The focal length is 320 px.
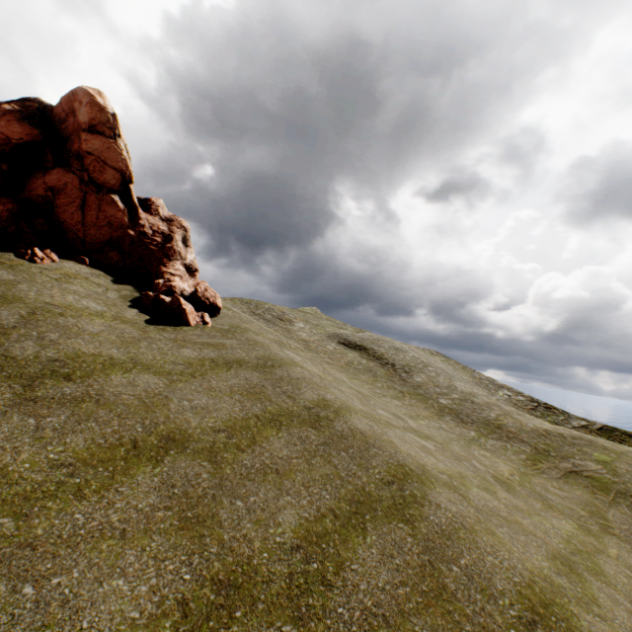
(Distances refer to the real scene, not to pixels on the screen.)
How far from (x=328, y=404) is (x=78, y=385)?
6724 mm

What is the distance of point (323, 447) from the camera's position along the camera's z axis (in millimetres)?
8211

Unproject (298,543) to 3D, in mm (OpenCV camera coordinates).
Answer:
(-309, 4066, 5645)

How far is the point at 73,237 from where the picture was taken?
1420cm

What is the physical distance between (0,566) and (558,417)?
5041cm

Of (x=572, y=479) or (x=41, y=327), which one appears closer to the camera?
(x=41, y=327)

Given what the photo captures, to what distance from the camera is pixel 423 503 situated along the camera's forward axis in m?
7.30

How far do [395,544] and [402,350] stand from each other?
30483 millimetres

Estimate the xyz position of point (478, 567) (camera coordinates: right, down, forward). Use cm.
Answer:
(317, 491, 617)

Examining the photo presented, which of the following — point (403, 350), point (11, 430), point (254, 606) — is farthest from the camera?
point (403, 350)

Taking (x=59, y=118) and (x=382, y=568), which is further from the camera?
(x=59, y=118)

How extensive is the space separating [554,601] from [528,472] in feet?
44.4

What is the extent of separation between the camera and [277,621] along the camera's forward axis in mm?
4520

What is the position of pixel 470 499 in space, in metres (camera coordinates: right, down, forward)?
(4.38, 5.19, 8.96)

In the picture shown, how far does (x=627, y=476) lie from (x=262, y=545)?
22458 millimetres

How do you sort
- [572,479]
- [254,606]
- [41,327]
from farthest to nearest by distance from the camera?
[572,479] > [41,327] > [254,606]

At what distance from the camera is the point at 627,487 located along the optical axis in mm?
16750

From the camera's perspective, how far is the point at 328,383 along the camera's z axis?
1297cm

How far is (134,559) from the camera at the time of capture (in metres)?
4.70

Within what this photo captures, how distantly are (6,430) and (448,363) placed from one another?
165 feet

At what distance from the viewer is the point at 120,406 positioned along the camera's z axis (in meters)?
7.25

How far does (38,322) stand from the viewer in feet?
28.8

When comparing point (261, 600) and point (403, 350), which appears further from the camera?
point (403, 350)
